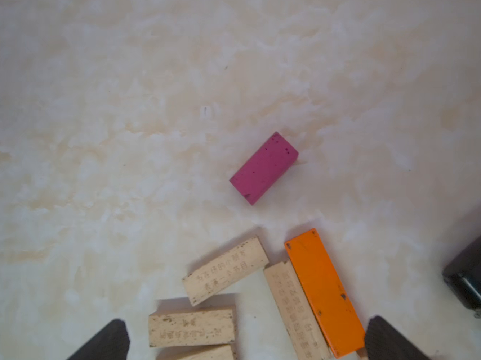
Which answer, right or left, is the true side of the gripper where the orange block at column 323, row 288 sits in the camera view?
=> Right
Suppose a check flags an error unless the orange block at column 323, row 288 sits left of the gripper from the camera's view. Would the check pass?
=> No
